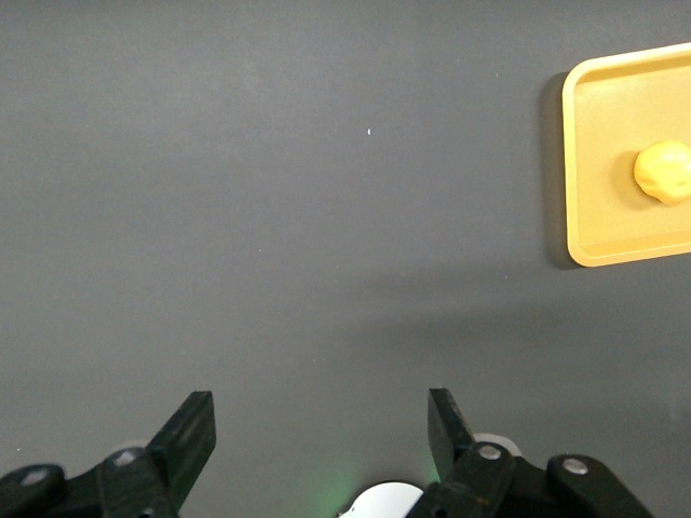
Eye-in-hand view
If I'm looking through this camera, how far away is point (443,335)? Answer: 24.2 inches.
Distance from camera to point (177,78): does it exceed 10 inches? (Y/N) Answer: Y.
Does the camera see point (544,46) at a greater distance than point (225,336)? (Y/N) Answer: N.
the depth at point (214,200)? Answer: 22.4 inches.
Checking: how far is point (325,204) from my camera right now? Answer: 22.4 inches.
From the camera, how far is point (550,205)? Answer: 22.6 inches.
